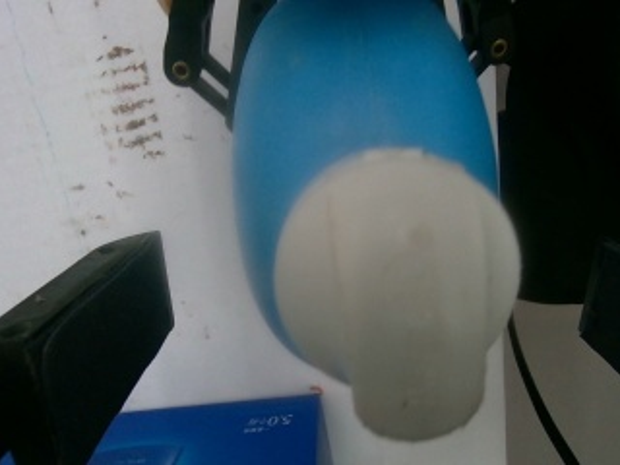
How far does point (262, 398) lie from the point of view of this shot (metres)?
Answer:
~0.33 metres.
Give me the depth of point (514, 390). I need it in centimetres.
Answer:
~100 centimetres.
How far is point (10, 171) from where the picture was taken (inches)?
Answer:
~12 inches.
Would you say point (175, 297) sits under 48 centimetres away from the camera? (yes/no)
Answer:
Yes.
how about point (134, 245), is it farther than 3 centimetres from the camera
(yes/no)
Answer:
Yes.
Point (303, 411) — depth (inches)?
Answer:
~12 inches.
